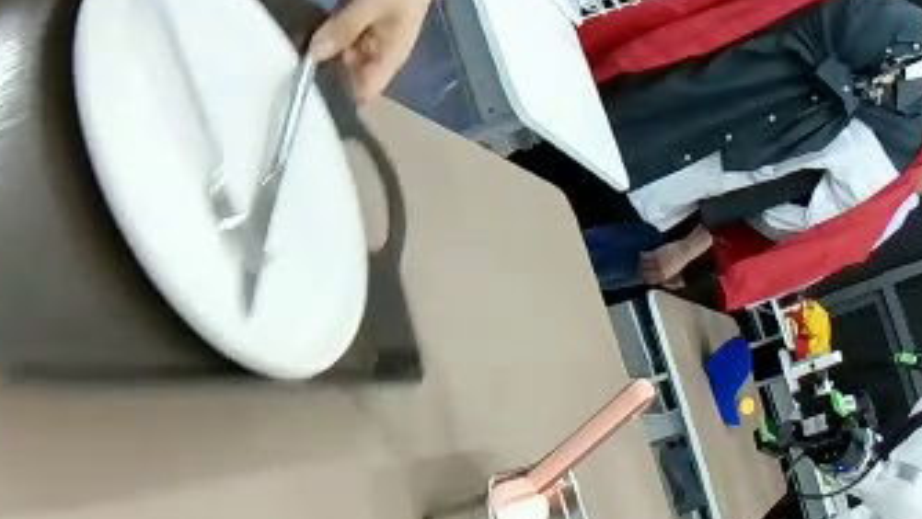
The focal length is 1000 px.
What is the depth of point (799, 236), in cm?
199.1
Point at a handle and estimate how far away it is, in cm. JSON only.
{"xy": [639, 396], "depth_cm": 68.4}
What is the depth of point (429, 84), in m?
2.75
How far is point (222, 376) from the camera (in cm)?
51.5
